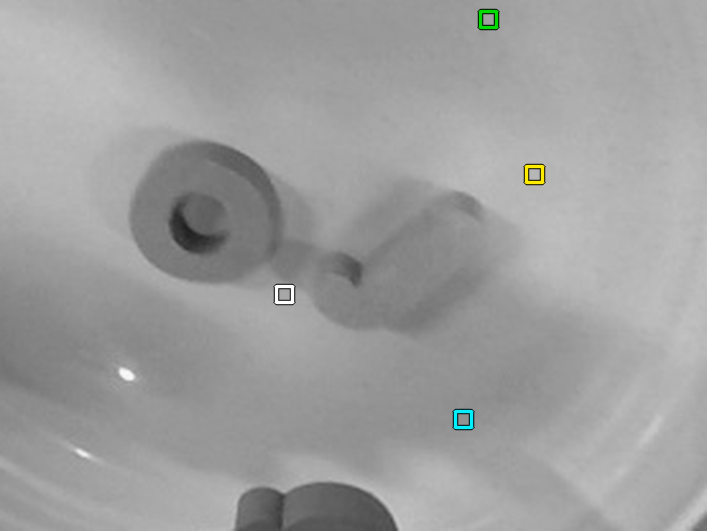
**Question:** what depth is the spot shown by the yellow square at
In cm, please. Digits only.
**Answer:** 16.9

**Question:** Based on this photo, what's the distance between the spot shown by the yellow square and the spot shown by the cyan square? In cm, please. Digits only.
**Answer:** 5.2

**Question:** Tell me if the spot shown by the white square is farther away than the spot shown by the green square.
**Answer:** yes

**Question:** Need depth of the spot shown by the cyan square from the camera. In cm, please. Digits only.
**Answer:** 19.3

